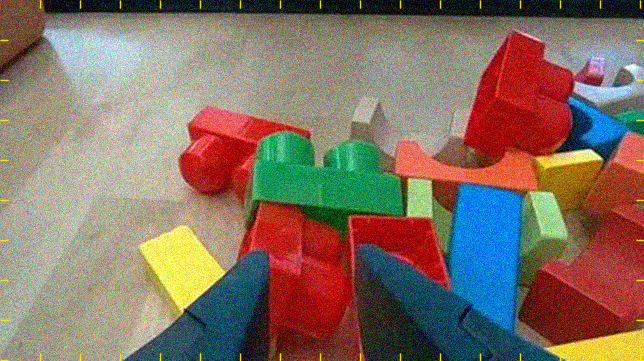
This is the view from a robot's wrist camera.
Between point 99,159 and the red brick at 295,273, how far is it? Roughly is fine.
The distance from the red brick at 295,273 to point 99,159 is 18 centimetres.
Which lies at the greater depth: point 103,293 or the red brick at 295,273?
Between point 103,293 and the red brick at 295,273, the greater distance from the camera belongs to point 103,293.
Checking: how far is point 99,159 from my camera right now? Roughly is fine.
In camera coordinates, point 99,159 has a depth of 28 centimetres.
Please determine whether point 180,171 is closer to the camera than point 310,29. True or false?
true
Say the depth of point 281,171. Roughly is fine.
In this image, the depth of point 281,171 is roughly 20 centimetres.
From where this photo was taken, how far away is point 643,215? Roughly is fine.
The z-distance from the camera to point 643,215 is 21 centimetres.
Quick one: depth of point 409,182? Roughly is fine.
Point 409,182 appears at a camera distance of 22 centimetres.
